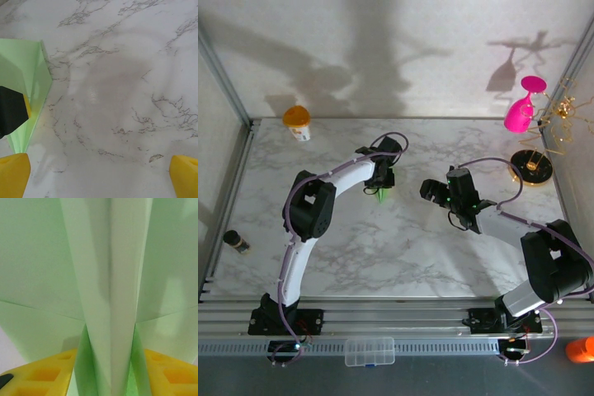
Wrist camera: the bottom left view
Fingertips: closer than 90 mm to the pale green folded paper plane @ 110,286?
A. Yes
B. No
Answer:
A. Yes
